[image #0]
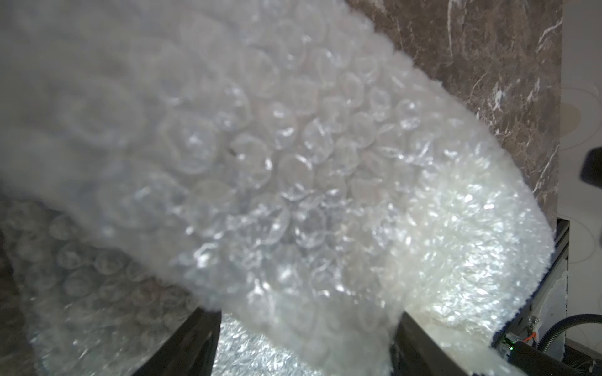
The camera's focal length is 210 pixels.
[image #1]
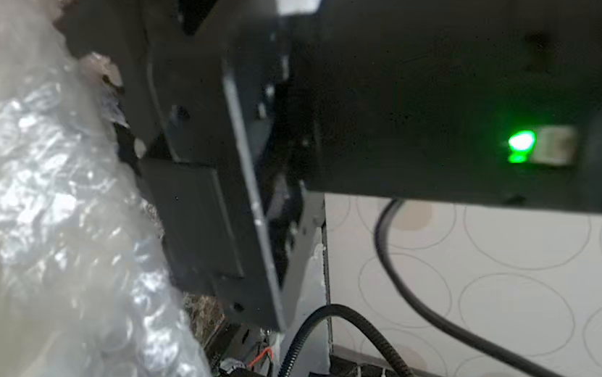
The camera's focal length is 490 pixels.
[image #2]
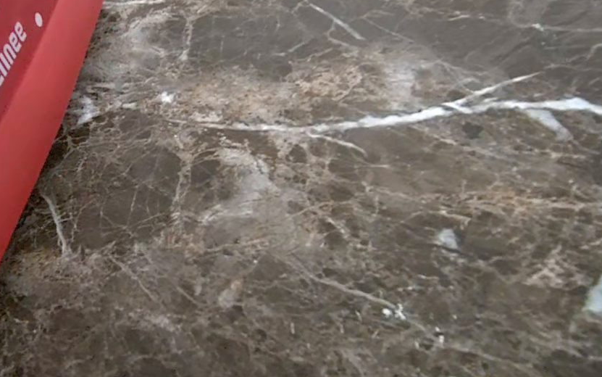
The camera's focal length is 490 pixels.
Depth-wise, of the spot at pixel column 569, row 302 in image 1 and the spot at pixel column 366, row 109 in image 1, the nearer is the spot at pixel column 366, row 109 in image 1.
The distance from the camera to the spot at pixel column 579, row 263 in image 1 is sixty-two centimetres.
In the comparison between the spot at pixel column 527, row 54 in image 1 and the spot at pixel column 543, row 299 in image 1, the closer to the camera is the spot at pixel column 527, row 54 in image 1.
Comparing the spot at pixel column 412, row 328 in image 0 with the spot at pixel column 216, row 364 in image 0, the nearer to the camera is the spot at pixel column 412, row 328 in image 0.
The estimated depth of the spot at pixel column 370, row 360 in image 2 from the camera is eighteen centimetres.
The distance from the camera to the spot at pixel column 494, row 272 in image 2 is twenty-one centimetres.
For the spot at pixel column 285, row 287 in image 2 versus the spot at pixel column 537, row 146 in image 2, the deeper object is the spot at pixel column 537, row 146 in image 2.
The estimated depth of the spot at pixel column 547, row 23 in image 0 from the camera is twenty-eight centimetres.
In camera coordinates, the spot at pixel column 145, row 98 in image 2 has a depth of twenty-four centimetres.
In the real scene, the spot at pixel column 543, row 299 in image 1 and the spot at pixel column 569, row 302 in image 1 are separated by two centimetres, point to point.
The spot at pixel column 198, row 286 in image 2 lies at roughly nineteen centimetres from the camera.
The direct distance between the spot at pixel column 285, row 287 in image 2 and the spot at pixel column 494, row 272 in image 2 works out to seven centimetres.
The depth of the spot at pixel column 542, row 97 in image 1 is nine centimetres.
